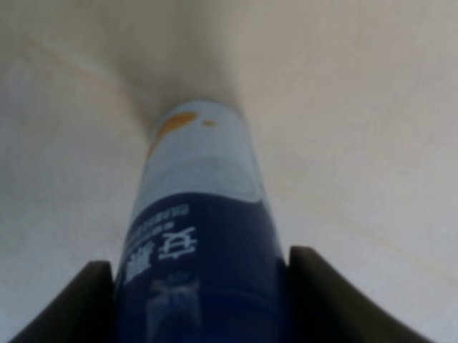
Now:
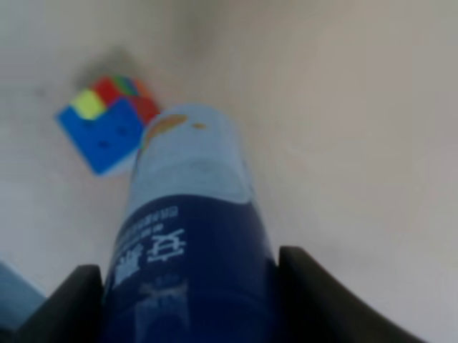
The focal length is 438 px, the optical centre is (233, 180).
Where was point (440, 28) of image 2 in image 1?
out of view
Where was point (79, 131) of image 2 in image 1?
out of view
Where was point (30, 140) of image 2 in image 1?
out of view
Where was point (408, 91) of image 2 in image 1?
out of view
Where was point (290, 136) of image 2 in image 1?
[79, 53]
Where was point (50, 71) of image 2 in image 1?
out of view
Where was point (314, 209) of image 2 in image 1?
[140, 167]
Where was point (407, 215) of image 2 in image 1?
[273, 164]
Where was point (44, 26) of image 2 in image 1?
out of view
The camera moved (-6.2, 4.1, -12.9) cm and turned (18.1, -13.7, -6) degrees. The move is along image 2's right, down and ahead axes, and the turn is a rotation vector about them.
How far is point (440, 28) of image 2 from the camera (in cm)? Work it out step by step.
Same point in image 1: out of view, so can't triangulate
Estimated depth: about 32.2 cm
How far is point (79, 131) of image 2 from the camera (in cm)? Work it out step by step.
Same point in image 1: out of view, so can't triangulate
Estimated depth: about 31.7 cm
